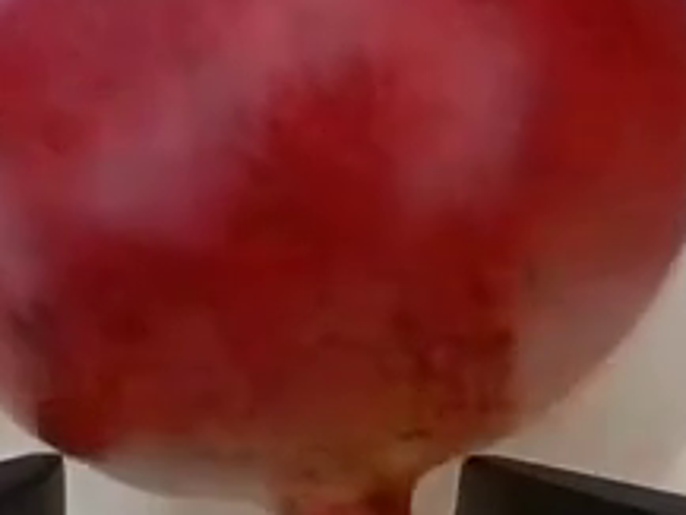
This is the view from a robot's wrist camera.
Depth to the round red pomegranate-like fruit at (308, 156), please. About 0.090 meters from the camera.
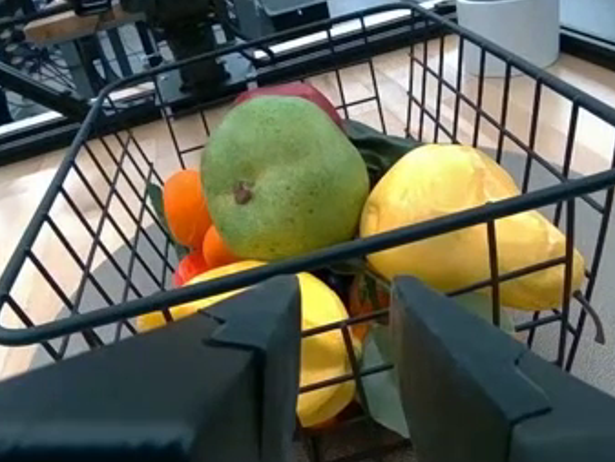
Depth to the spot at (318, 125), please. About 0.263 meters from the camera.
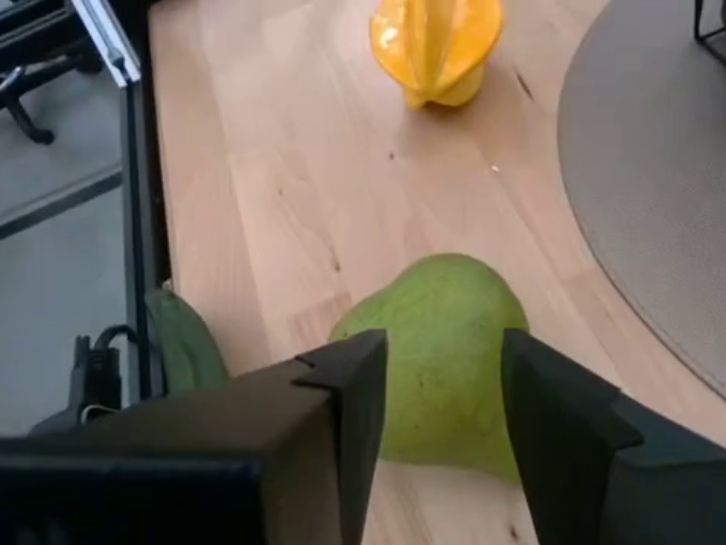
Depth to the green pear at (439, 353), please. About 0.149 meters from the camera.
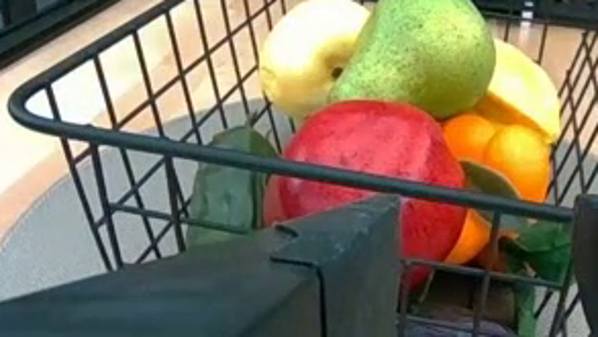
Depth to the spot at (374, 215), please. About 0.088 meters from the camera.
